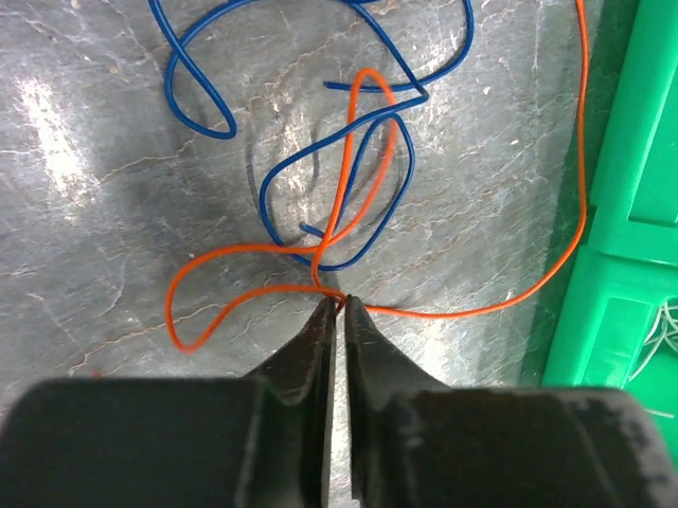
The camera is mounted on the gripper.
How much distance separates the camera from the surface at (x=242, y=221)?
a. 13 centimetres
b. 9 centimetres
a

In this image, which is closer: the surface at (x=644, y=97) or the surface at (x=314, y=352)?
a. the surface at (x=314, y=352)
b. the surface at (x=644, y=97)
a

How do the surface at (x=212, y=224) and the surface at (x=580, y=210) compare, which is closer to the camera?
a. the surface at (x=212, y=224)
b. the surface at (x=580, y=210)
a

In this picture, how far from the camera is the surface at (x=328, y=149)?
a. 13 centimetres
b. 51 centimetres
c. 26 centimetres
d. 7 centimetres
a

